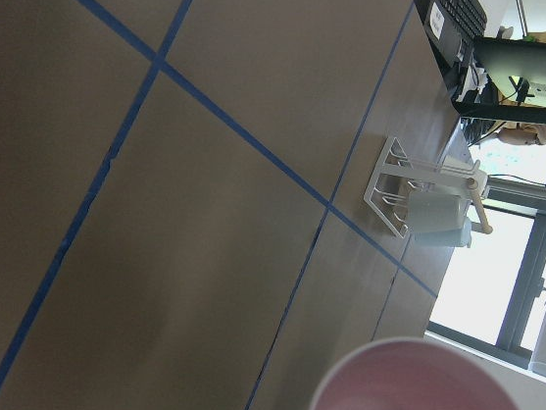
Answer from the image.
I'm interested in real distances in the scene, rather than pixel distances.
point (425, 313) to point (74, 320) dist: 110.9cm.
point (452, 37) to point (202, 100) dist: 84.0cm.
point (256, 142) to point (254, 370) dist: 34.3cm.
more distant: point (202, 100) or point (256, 142): Point (256, 142).
point (254, 370) vs point (74, 320) nearer: Point (74, 320).
point (425, 313) or point (452, 37) nearer camera: Point (452, 37).
point (7, 388) observed depth: 38.5cm.
